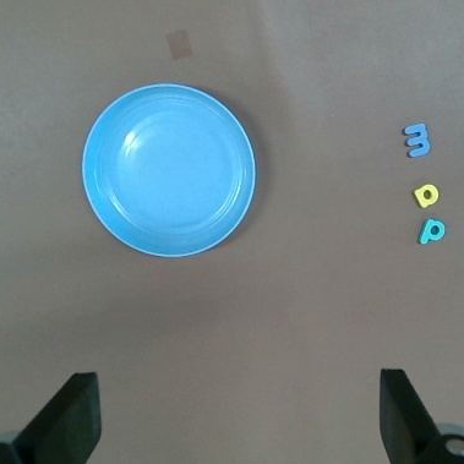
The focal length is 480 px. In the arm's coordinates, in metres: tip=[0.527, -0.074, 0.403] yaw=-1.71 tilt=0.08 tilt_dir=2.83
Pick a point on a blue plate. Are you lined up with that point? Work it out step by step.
Blue plate: at (168, 157)
Going straight down, the gripper lands at: (268, 193)
Gap right in the picture ≈ -0.118 m
Gap up in the picture ≈ 0.046 m
Picture right, in the arm's axes = (cos(yaw), sin(yaw)) = (cos(-1.71), sin(-1.71)) = (-0.139, -0.990)
Picture up, in the arm's axes = (-sin(yaw), cos(yaw)) = (0.990, -0.139)
Move = gap right × picture right + gap up × picture up = -0.118 × (-0.139, -0.990) + 0.046 × (0.990, -0.139) = (0.062, 0.110) m
New position = tip + move = (0.527, -0.074) + (0.062, 0.110) = (0.589, 0.036) m
Distance to move = √(0.062² + 0.110²) = 0.126 m
Lined up (within 0.02 m)? 0.126 ≥ 0.02, so no
